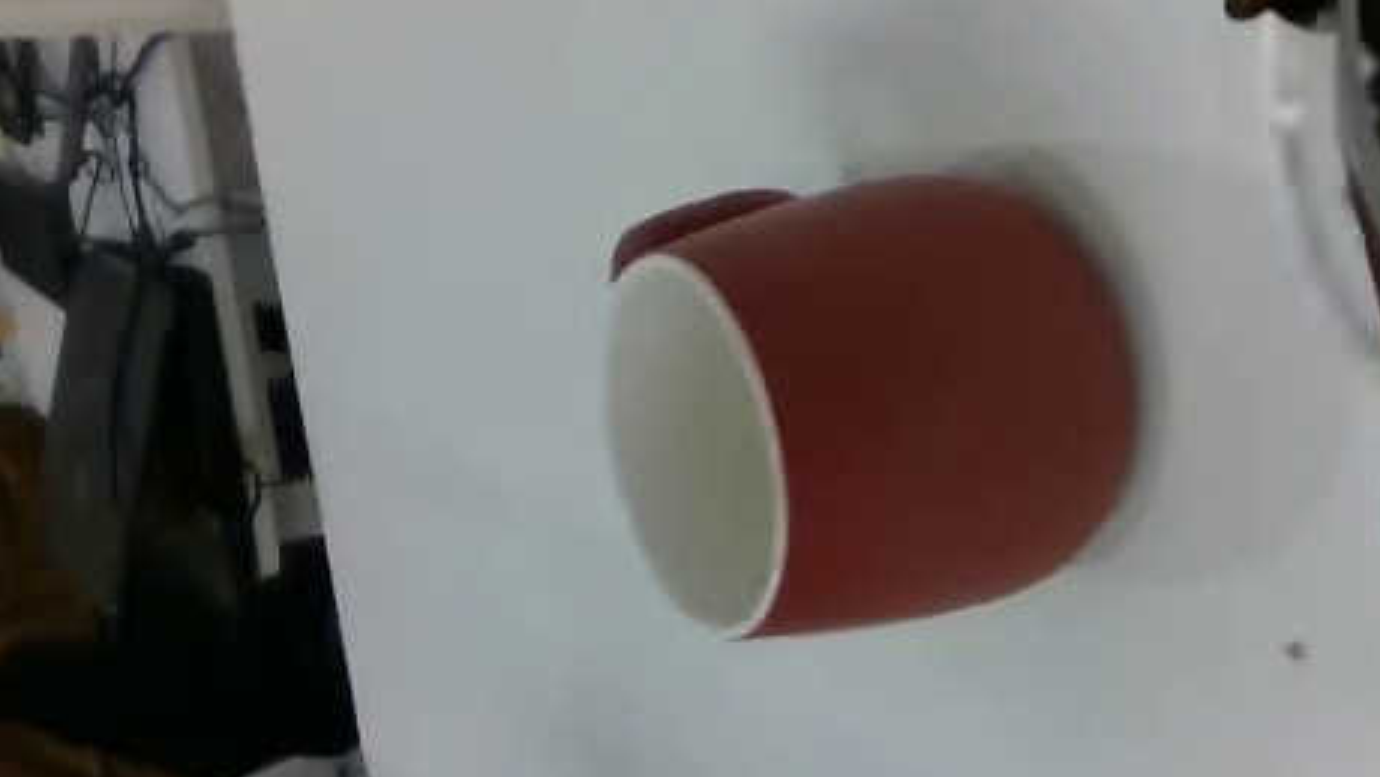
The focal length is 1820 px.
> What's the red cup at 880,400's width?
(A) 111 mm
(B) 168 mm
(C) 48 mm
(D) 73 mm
(A) 111 mm
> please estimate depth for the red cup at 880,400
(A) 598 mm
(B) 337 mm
(B) 337 mm
